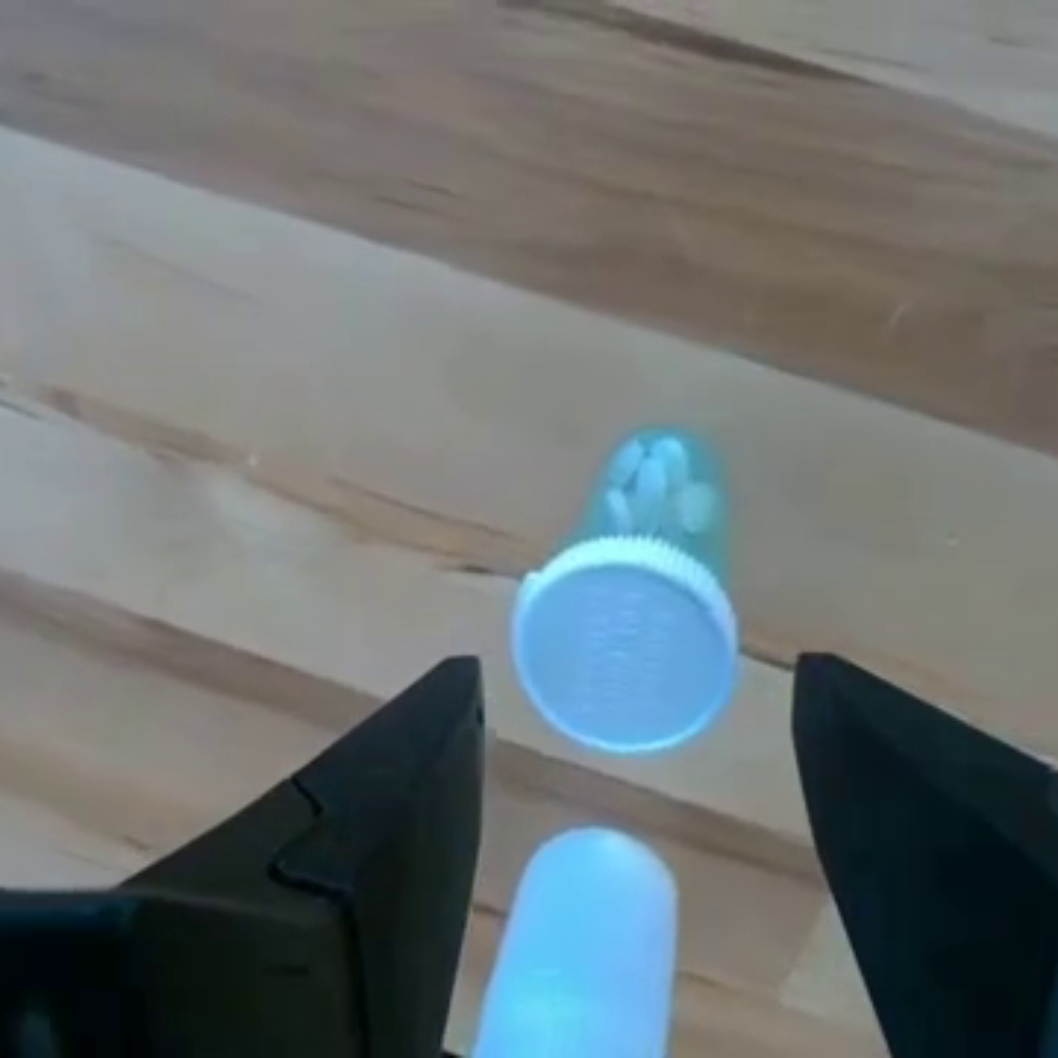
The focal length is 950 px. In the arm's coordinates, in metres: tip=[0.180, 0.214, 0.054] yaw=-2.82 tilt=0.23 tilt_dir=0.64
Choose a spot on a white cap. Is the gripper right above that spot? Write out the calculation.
White cap: pixel (624, 630)
Spot straight below the gripper: (654, 690)
Gap right in the picture ≈ -0.004 m
Gap up in the picture ≈ 0.008 m
Picture right, in the arm's axes = (cos(yaw), sin(yaw)) = (cos(-2.82), sin(-2.82)) = (-0.949, -0.316)
Picture up, in the arm's axes = (-sin(yaw), cos(yaw)) = (0.316, -0.949)
Move = gap right · picture right + gap up · picture up = -0.004 · (-0.949, -0.316) + 0.008 · (0.316, -0.949) = (0.006, -0.006) m
Goal = tip + move = (0.180, 0.214) + (0.006, -0.006) = (0.186, 0.208) m
Length of the move = √(0.006² + (-0.006)²) = 0.008 m
Lined up (within 0.02 m)? 0.008 < 0.02, so yes
